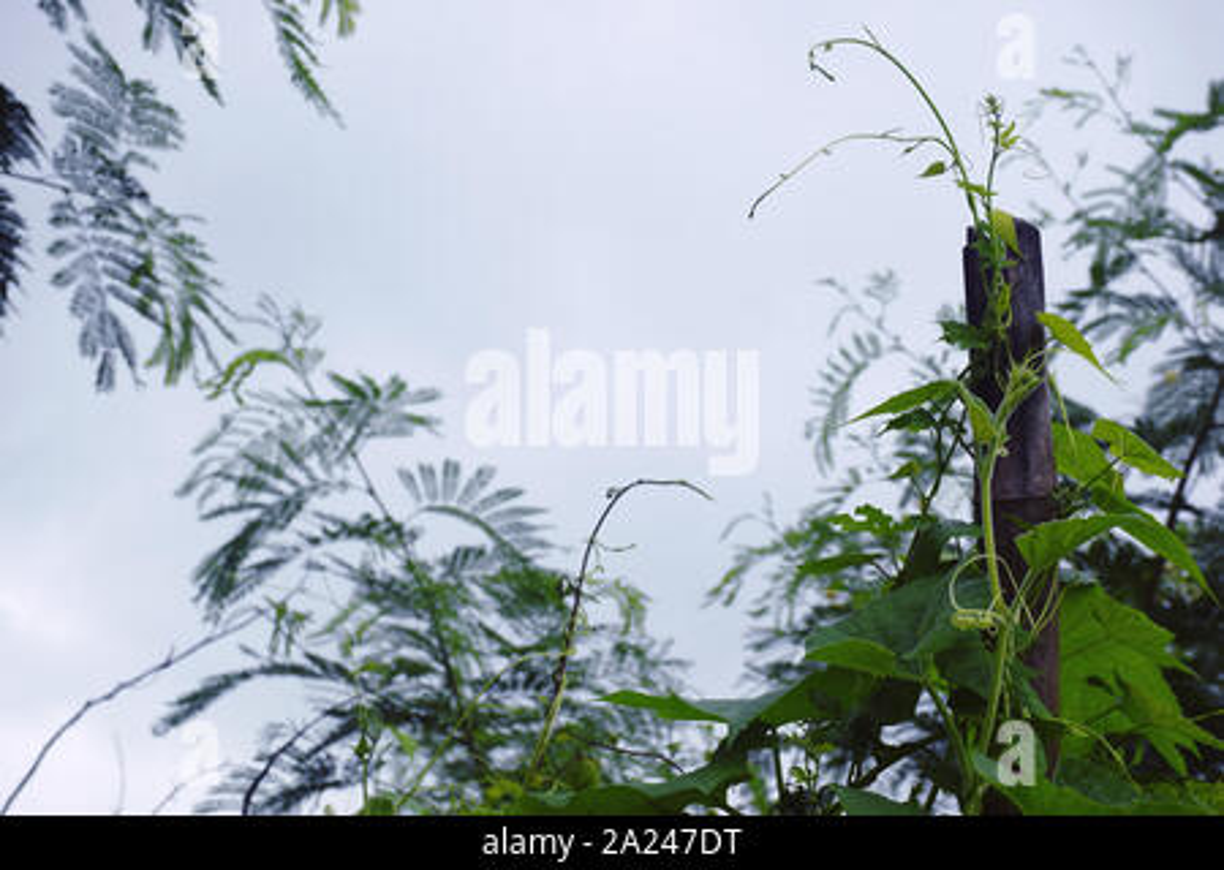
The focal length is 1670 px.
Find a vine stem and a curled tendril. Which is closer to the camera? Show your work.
Vine stem: pixel (578, 610), depth ≈ 147.8 cm
Curled tendril: pixel (972, 613), depth ≈ 112.8 cm
Compare the depths: 112.8 < 147.8
Answer: curled tendril
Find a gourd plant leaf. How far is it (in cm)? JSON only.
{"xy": [765, 705], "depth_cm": 118.6}
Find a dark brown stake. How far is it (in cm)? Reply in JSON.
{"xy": [1024, 439], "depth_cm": 130.0}
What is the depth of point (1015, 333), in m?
1.312
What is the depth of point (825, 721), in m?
1.256
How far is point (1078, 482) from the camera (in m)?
1.363
